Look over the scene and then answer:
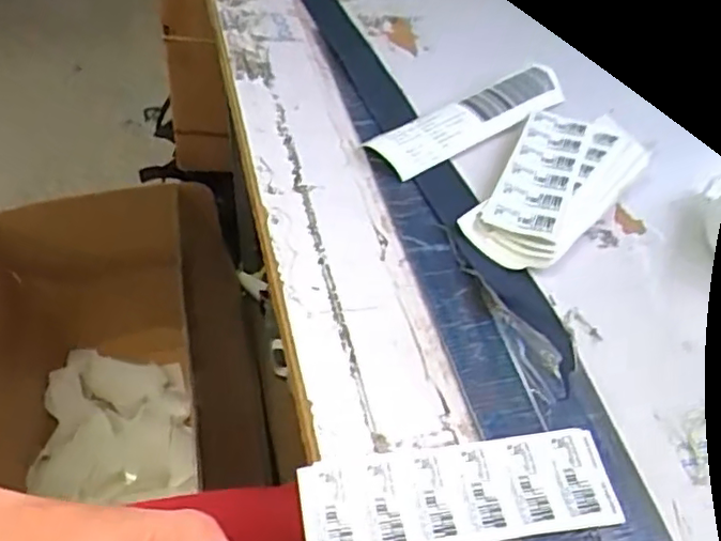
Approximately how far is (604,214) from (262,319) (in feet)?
2.284

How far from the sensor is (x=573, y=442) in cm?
36.5

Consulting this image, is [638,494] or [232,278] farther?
[232,278]

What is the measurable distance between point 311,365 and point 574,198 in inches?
9.19

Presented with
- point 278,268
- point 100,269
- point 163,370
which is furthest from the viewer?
point 163,370

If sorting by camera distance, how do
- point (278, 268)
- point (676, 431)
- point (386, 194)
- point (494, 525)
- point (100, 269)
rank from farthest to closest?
point (100, 269) > point (386, 194) > point (278, 268) > point (676, 431) > point (494, 525)

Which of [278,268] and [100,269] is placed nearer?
[278,268]

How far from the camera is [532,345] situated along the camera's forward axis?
1.341 feet

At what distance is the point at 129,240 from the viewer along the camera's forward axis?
1.013m

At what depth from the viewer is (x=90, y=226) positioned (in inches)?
38.99

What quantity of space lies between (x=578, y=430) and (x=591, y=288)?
0.373ft

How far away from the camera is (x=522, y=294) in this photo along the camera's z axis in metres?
0.444

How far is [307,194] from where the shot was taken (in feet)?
1.636

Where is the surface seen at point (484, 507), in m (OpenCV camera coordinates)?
(0.063, 0.120, 0.338)

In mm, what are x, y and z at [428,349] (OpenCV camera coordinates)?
(42, 48, 408)

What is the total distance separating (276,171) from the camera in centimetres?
50.6

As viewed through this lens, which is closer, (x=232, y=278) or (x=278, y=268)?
(x=278, y=268)

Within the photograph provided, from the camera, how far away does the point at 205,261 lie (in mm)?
1110

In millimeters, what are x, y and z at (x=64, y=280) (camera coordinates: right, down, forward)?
(-466, 16, 1049)

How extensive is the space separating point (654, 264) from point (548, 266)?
79 millimetres

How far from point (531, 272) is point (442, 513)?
0.609 ft

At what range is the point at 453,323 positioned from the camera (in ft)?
1.375

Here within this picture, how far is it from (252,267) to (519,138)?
26.08 inches
